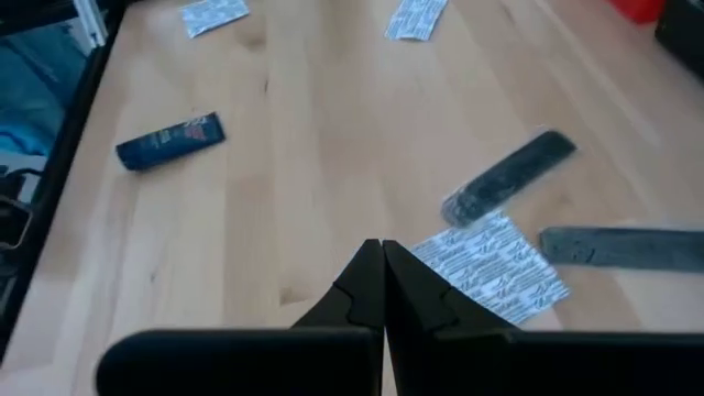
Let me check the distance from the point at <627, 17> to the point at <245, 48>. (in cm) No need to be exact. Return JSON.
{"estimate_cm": 43}
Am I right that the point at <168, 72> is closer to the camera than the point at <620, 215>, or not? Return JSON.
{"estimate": false}
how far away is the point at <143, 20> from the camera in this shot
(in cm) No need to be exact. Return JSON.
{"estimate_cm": 54}
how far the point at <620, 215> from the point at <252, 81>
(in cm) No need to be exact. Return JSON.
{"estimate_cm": 38}
